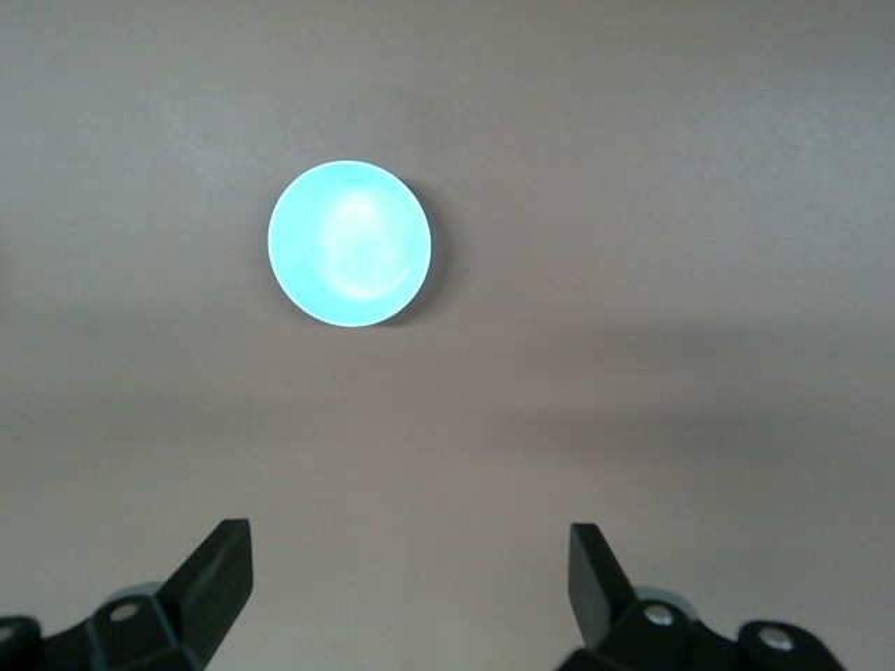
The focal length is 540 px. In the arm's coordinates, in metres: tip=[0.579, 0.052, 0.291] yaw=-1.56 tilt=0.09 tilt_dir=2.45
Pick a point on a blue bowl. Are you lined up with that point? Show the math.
Blue bowl: pixel (350, 241)
Going straight down, the gripper lands at: (454, 346)
Error right in the image ≈ -0.082 m
Error up in the image ≈ 0.087 m
Image right, in the arm's axes = (cos(yaw), sin(yaw)) = (cos(-1.56), sin(-1.56)) = (0.011, -1.000)
Image up, in the arm's axes = (-sin(yaw), cos(yaw)) = (1.000, 0.011)
Move = error right × image right + error up × image up = -0.082 × (0.011, -1.000) + 0.087 × (1.000, 0.011) = (0.086, 0.083) m
New position = tip + move = (0.579, 0.052) + (0.086, 0.083) = (0.665, 0.135) m
Distance to move = √(0.086² + 0.083²) = 0.120 m
Lined up (within 0.02 m)? 0.120 ≥ 0.02, so no
